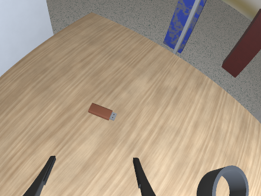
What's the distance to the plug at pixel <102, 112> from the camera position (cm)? 29.1 centimetres.
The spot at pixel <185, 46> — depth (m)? 1.849 metres.
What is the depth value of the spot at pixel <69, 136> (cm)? 26.7 centimetres.
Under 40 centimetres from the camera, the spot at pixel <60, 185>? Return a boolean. True
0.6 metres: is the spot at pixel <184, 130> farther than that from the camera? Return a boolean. False
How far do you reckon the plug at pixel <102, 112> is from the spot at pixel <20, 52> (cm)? 55.3 centimetres.
